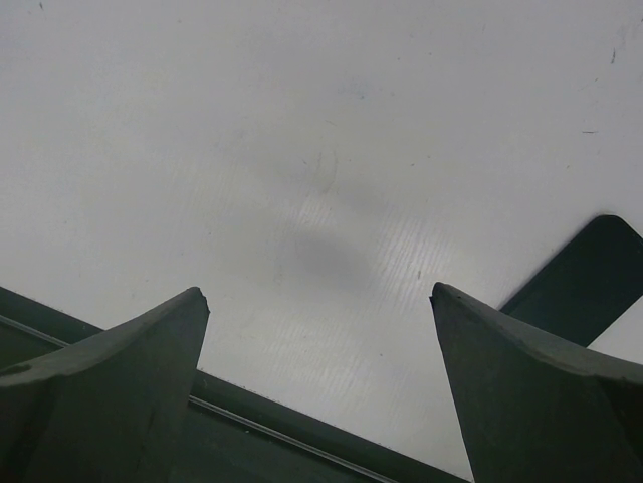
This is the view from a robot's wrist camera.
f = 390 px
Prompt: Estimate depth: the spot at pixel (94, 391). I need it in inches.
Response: Looks like 3.0in.

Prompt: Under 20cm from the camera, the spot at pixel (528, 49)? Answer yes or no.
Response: No

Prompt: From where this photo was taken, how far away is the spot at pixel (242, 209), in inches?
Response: That's 14.6in.

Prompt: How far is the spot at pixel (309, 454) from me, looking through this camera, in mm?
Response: I'd say 381mm.

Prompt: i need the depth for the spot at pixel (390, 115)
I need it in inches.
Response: About 14.1in.

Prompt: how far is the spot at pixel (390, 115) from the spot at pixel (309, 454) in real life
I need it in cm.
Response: I'd say 33.2cm.

